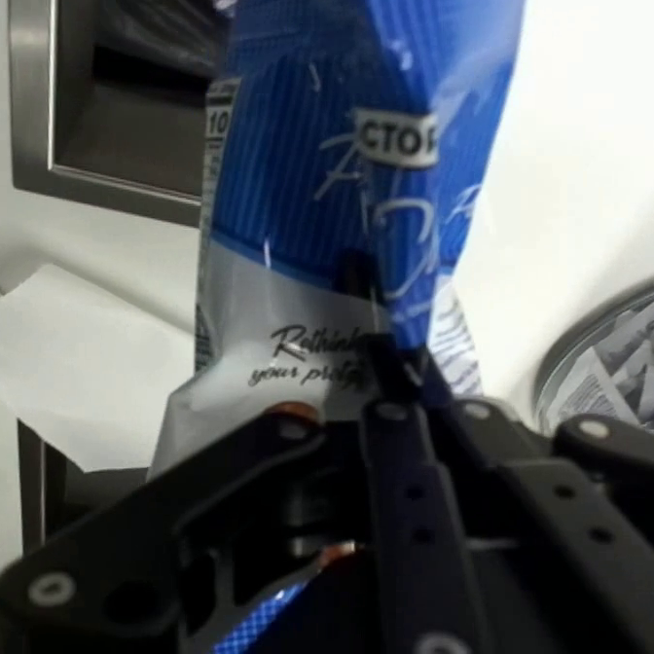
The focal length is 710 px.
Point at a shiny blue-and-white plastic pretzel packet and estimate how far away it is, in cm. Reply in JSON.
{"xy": [357, 95], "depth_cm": 12.9}
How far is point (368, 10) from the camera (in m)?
0.120
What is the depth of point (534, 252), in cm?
35.2
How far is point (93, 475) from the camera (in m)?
0.537
